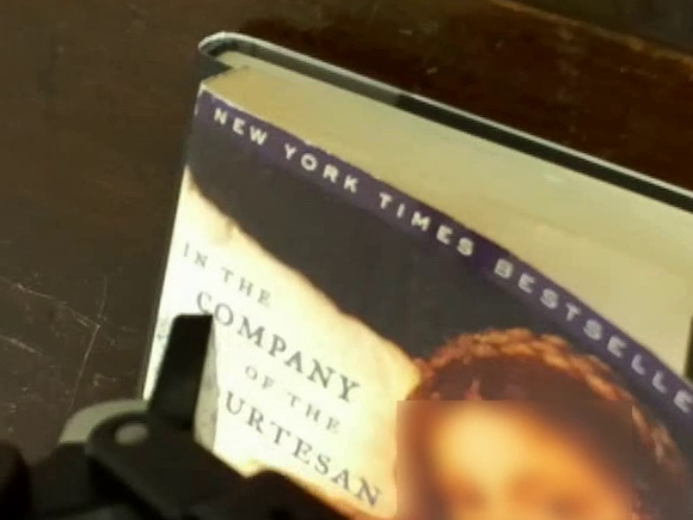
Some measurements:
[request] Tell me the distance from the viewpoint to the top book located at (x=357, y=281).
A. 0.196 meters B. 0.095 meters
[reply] A
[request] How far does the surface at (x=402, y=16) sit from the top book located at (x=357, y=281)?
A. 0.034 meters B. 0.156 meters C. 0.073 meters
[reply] C
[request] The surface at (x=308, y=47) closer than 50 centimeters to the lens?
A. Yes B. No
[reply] A
